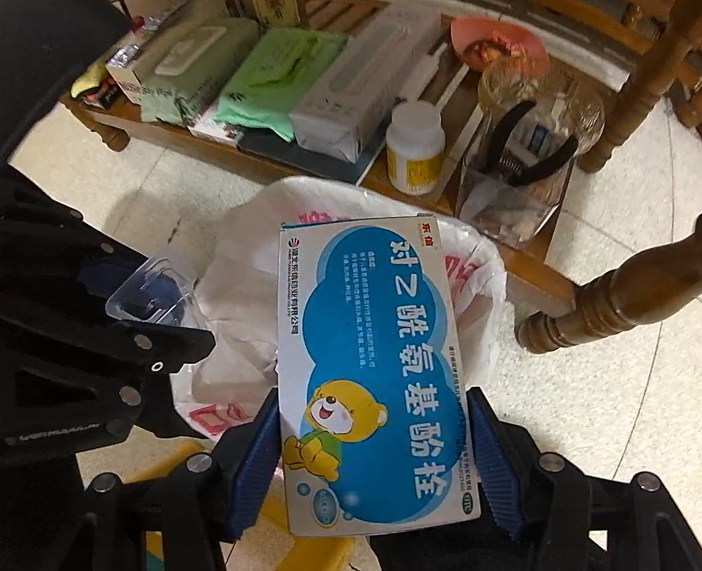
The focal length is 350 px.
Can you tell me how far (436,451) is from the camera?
93mm

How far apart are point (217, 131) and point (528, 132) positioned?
1.055 feet

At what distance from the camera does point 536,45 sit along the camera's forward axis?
0.352 meters

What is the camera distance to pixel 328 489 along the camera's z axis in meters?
0.091

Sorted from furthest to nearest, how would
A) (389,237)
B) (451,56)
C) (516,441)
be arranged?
(451,56) > (389,237) > (516,441)

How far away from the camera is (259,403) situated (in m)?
0.324

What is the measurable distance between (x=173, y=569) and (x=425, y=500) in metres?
0.073

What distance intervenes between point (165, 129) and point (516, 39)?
490 millimetres

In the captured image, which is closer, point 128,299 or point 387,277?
point 387,277

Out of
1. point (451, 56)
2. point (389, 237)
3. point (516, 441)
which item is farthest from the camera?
point (451, 56)

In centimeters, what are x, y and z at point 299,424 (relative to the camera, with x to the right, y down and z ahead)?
(-1.6, 4.2, 10.0)

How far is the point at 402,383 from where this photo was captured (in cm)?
10.2

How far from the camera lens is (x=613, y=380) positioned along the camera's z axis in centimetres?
40.2

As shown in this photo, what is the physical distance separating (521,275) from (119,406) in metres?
0.310

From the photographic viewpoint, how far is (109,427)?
69 millimetres

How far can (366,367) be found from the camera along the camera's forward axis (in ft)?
0.345

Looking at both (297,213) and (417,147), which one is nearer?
(417,147)

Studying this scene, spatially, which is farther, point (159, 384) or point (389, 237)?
point (159, 384)

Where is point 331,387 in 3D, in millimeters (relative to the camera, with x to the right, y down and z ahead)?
(-6, 31, 104)

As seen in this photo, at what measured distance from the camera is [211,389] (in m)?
0.280

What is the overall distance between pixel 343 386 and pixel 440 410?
30 millimetres

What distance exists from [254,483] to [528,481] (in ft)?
0.226

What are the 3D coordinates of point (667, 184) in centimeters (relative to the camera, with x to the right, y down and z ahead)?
(63.1, -22.2, 46.9)
